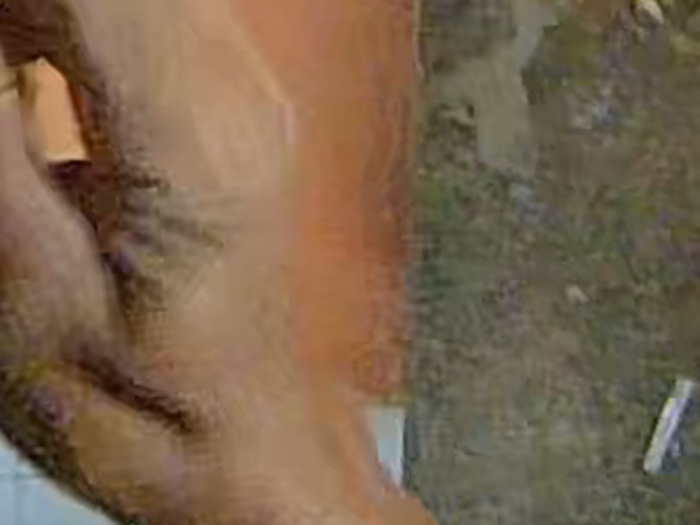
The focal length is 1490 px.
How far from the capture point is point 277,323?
0.281 metres

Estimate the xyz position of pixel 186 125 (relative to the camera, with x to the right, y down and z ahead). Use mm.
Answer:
(-26, -22, 250)

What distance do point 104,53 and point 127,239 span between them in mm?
30

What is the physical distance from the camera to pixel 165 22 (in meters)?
0.249

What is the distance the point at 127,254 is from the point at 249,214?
2.3 cm

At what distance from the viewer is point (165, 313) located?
0.257 m

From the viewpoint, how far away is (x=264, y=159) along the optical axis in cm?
26.5

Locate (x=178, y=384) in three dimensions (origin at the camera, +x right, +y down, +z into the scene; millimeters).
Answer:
(-29, 21, 265)

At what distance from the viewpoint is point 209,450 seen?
277 millimetres

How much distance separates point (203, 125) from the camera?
9.96 inches

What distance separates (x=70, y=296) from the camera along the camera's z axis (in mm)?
253

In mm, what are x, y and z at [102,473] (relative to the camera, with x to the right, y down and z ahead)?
(-43, 38, 275)

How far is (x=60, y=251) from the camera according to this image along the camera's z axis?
0.251 meters

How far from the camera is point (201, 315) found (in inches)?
10.25
